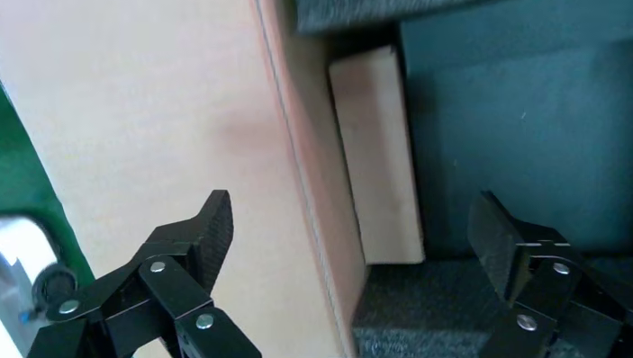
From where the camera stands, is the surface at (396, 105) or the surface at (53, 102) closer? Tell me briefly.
The nearer one is the surface at (53, 102).

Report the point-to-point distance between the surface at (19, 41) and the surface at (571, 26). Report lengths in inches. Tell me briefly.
Best guess: 12 inches.

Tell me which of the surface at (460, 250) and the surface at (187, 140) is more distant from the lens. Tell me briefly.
The surface at (460, 250).

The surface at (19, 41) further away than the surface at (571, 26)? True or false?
false

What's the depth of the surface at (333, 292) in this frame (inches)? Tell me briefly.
11 inches, roughly.

